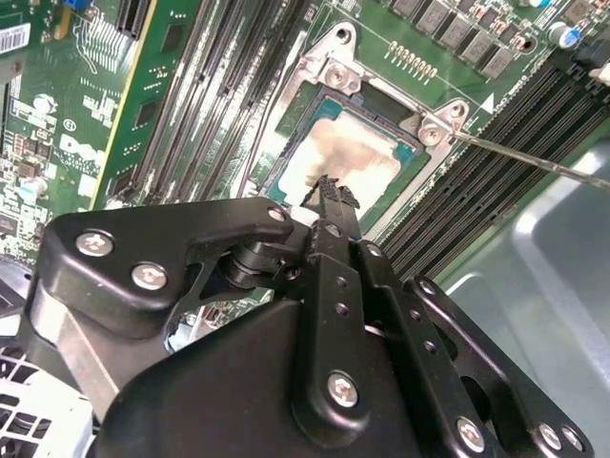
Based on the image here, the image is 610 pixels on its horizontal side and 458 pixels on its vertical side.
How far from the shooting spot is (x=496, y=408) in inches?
3.59

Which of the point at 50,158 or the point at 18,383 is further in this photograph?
the point at 18,383

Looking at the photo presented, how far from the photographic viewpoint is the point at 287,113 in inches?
6.10

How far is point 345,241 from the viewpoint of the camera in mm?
122

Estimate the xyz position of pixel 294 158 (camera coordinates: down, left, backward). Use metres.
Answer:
(-0.029, 0.003, -0.160)

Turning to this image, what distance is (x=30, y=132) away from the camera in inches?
6.41

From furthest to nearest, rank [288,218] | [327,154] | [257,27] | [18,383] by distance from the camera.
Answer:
[18,383] → [327,154] → [257,27] → [288,218]

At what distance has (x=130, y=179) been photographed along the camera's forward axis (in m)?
0.16

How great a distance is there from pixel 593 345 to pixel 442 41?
122 millimetres

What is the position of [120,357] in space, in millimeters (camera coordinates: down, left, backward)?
(22, 30, -62)

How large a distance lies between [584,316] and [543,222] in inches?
1.97

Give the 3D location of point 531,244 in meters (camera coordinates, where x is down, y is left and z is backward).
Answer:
(0.008, -0.107, -0.176)

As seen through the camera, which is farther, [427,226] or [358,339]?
[427,226]

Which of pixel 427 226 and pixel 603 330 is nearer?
pixel 603 330

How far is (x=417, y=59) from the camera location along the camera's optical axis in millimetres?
142

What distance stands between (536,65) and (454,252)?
0.306 ft

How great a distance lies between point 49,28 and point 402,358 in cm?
14.6

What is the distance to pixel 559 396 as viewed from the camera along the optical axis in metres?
0.14

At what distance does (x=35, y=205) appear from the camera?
0.611 feet

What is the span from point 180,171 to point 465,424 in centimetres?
14.7

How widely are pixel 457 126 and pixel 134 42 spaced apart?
0.432 feet

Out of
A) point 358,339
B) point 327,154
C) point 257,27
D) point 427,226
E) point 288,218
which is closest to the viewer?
point 358,339

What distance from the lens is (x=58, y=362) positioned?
72 mm
